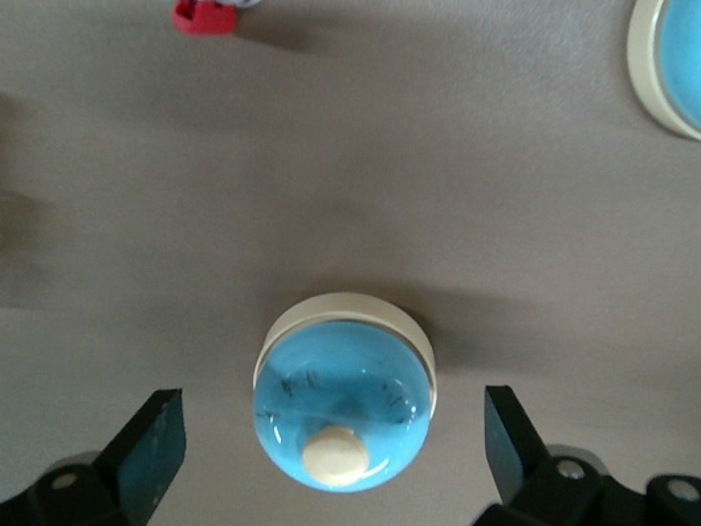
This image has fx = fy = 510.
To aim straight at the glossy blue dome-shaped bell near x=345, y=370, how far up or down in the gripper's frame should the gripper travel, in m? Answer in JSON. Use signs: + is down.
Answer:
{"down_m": -0.013}
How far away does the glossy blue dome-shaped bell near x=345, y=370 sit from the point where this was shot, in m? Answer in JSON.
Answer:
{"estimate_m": 0.152}
